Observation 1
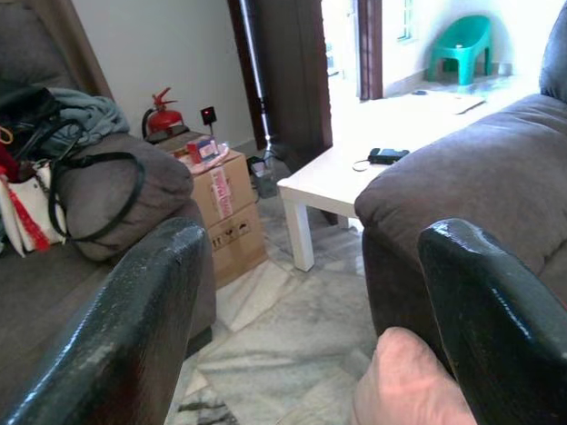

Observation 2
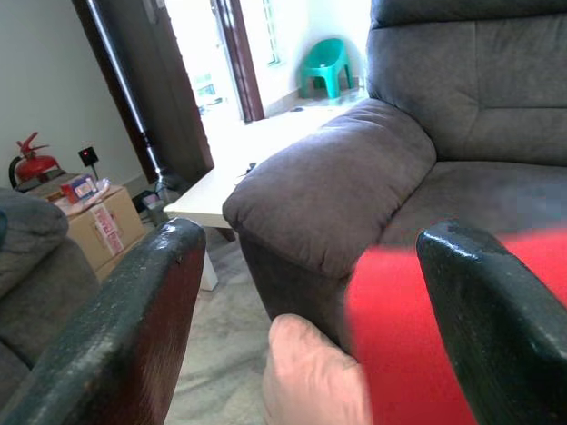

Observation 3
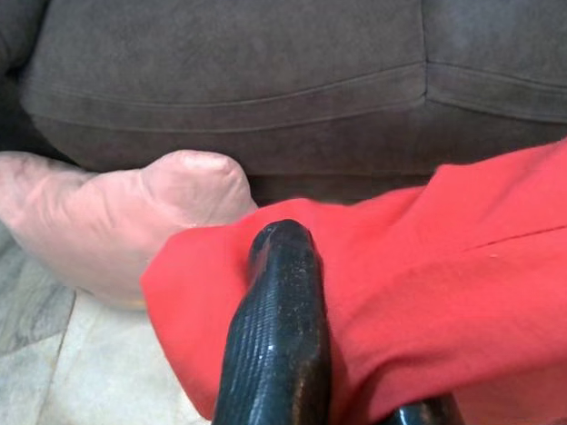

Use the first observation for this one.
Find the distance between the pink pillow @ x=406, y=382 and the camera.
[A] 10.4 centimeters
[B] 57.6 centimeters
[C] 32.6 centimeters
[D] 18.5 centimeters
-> [B]
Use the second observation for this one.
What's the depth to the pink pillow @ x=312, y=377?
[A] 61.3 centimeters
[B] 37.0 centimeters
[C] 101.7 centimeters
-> [A]
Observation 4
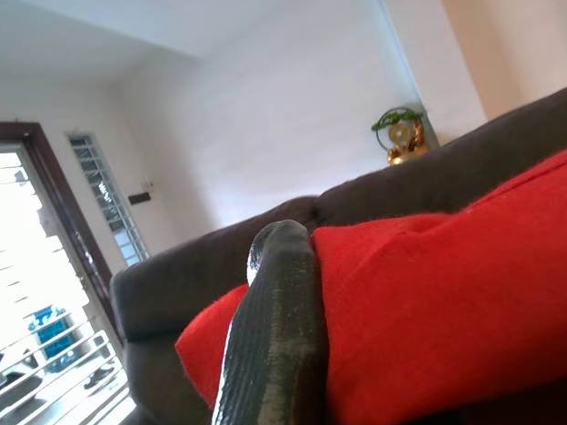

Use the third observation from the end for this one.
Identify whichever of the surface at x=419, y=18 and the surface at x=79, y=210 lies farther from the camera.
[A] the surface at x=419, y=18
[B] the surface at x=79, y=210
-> [B]
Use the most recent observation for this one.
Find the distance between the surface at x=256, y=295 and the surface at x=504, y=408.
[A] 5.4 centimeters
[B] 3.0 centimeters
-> [A]
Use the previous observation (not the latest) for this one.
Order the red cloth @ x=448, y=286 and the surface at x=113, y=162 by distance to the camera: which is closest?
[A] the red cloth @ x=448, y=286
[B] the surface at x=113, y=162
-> [A]
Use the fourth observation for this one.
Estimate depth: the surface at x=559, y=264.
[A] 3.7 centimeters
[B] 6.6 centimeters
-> [B]
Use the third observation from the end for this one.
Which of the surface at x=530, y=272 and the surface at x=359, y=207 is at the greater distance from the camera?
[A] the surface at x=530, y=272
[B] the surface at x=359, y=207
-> [B]
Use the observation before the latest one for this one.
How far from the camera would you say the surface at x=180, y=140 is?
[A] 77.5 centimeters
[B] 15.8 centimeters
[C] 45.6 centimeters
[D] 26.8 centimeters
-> [C]
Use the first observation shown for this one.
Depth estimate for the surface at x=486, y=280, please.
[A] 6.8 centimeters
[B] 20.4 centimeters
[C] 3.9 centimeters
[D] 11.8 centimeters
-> [A]
